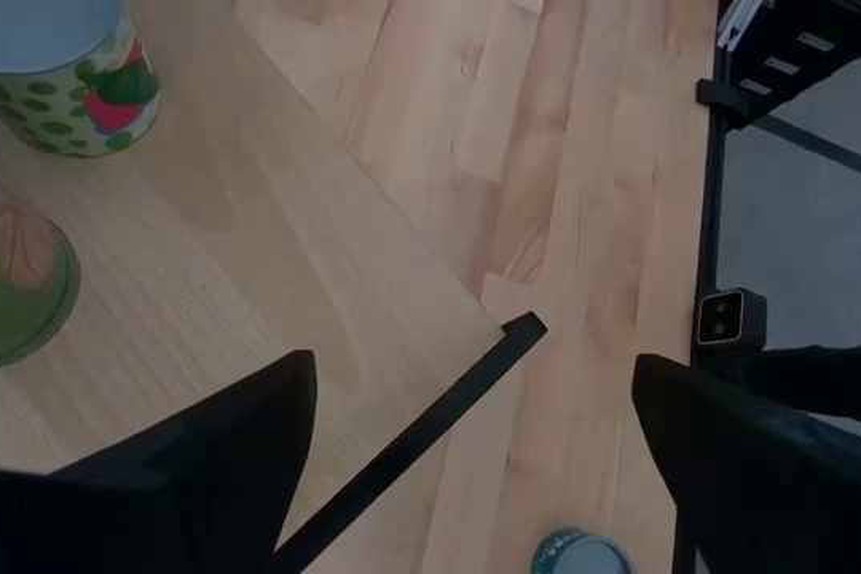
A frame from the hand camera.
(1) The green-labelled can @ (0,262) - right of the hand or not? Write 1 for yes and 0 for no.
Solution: 0
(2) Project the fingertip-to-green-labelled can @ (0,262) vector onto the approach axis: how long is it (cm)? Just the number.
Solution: 4.7
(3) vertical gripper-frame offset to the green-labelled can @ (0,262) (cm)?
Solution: up 1.2
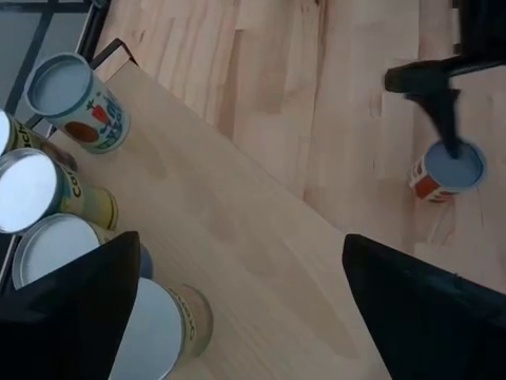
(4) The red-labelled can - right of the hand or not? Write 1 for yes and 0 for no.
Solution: 1
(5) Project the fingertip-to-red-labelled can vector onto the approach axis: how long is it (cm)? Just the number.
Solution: 27.4
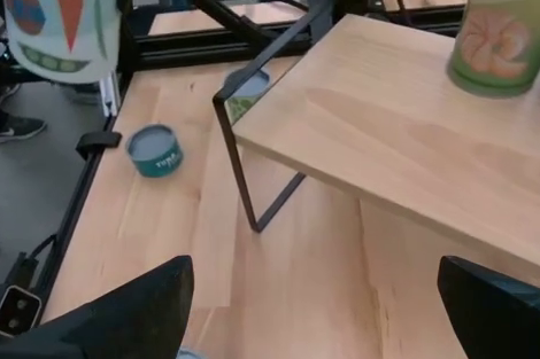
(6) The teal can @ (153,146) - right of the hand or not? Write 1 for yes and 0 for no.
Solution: 0
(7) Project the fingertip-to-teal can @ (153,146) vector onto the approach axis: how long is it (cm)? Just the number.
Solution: 36.0
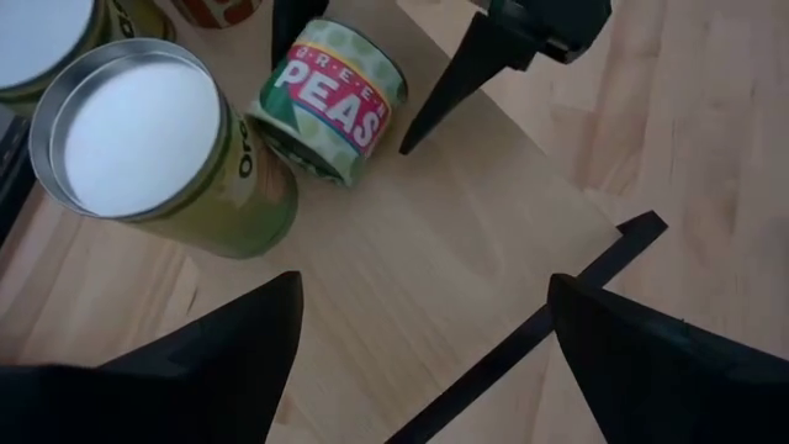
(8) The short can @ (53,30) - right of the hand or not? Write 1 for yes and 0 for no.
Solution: 0
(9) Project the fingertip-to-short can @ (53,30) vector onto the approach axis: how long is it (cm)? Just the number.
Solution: 6.4
